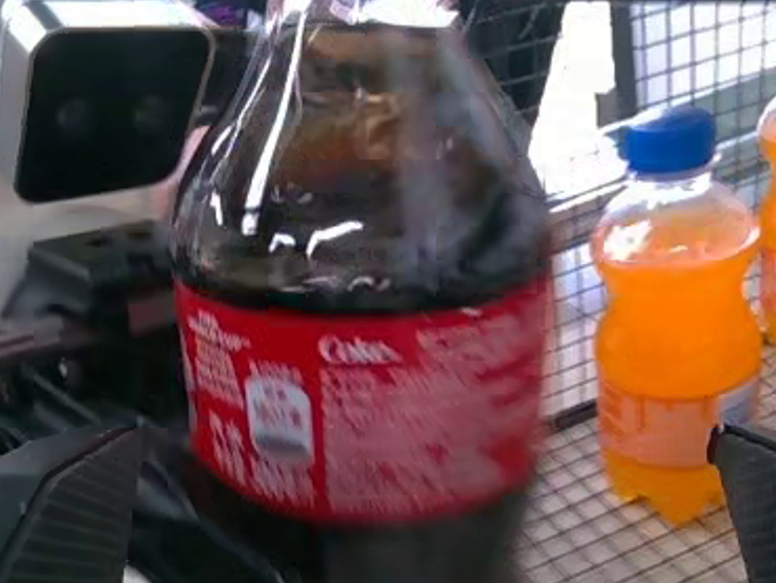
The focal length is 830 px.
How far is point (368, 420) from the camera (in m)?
0.117
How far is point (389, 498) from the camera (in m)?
0.122
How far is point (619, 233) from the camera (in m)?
0.300
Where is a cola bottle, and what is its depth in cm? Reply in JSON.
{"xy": [361, 294], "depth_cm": 11.1}
